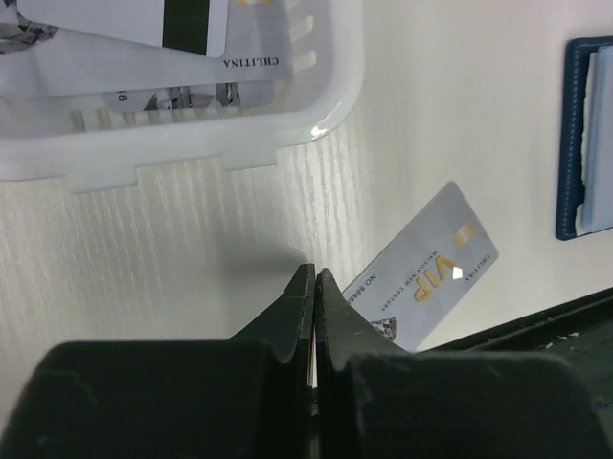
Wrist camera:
<question>Who's farther from the camera here, the spot at pixel column 548, row 67 or the spot at pixel column 522, row 326? Format: JSON</question>
<answer>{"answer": "spot at pixel column 522, row 326"}</answer>
<question>What's the camera's distance to the spot at pixel column 576, row 100 (inches)? Format: JSON</question>
<answer>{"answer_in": 7.3}</answer>
<question>Report the depth value at the spot at pixel column 335, row 261. (Unit: inches) Format: JSON</question>
<answer>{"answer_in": 6.2}</answer>
<question>How far off is the spot at pixel column 568, row 431 from whoever took this picture (inches)? Format: JSON</question>
<answer>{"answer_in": 1.1}</answer>
<question>I'm trying to figure out if the spot at pixel column 148, row 230 or the spot at pixel column 545, row 137 is closer to the camera. Which? Format: JSON</question>
<answer>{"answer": "spot at pixel column 148, row 230"}</answer>
<question>Tell me the distance between the spot at pixel column 335, row 261 and the spot at pixel column 148, row 230. (Unit: inches) Format: JSON</question>
<answer>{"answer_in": 2.9}</answer>
<question>Determine the distance from the spot at pixel column 548, row 67 to the spot at pixel column 568, row 431. (Unit: inches) Format: JSON</question>
<answer>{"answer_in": 7.9}</answer>
